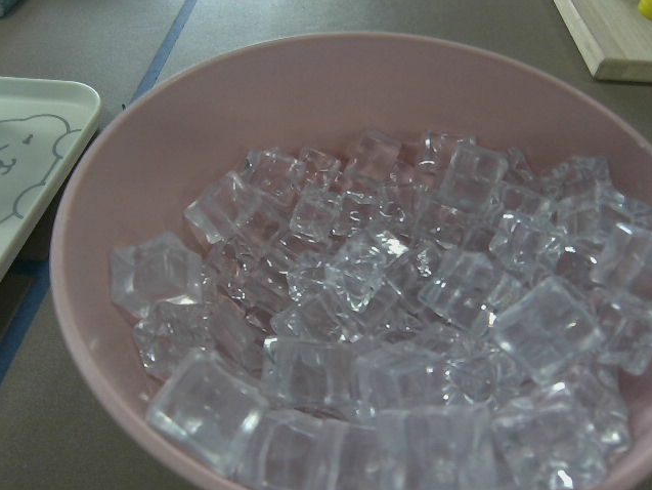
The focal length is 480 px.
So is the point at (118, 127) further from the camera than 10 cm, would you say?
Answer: yes
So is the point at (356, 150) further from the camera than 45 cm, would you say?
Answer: no
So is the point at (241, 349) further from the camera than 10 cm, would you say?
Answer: yes
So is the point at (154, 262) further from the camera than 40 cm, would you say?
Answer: no
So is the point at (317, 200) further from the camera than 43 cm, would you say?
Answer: no
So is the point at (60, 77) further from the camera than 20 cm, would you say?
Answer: yes
